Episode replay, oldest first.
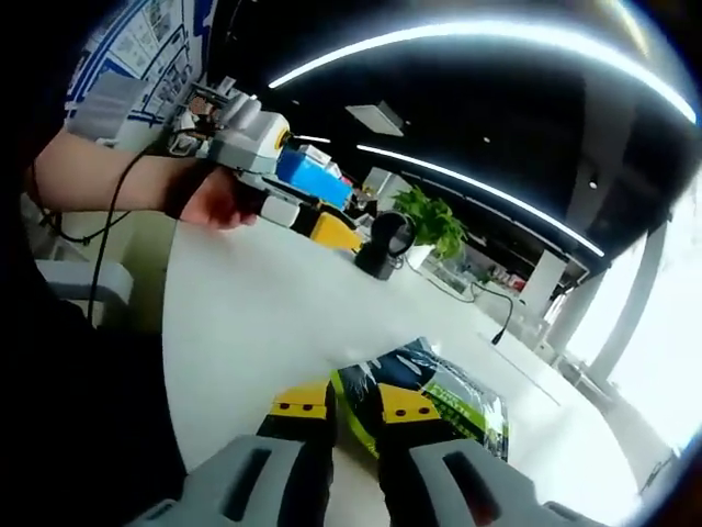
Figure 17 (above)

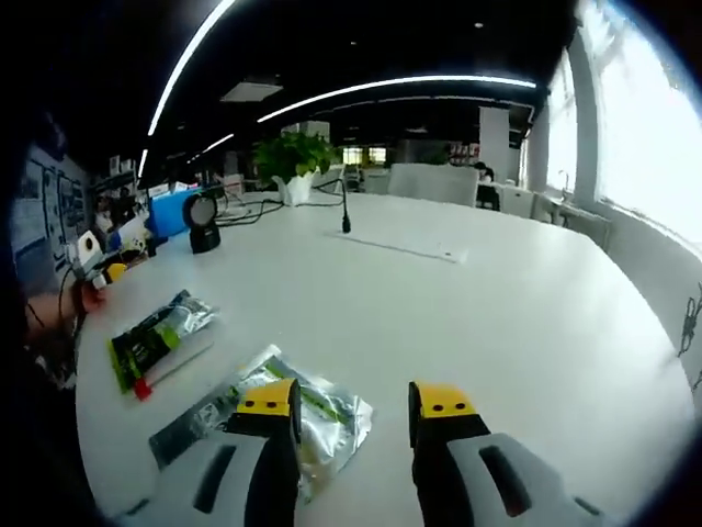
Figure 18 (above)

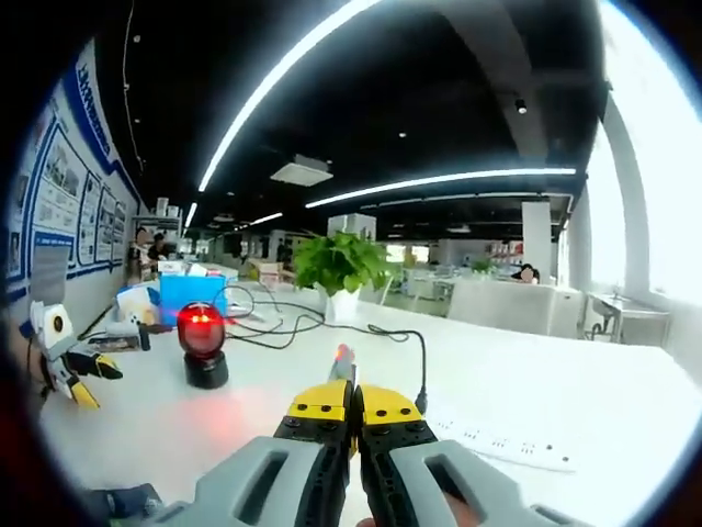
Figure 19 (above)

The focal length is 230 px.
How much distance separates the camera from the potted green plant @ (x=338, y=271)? 73.3 cm
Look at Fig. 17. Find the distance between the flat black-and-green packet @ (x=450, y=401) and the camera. 13.5 cm
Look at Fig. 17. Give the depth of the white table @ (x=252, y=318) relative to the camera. 15.1 cm
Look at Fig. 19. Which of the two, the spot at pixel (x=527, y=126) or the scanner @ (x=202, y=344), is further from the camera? The spot at pixel (x=527, y=126)
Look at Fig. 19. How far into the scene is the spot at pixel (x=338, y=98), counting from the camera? 209.1 cm
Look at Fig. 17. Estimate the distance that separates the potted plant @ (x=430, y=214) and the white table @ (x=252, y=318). 84.0 cm
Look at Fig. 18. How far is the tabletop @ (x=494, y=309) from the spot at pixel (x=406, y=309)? 10.8 cm
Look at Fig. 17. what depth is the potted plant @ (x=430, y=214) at 87.5 cm
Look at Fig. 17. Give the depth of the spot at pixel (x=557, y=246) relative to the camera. 377.4 cm
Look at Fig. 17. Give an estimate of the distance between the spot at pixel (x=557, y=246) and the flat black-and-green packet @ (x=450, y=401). 556.2 cm
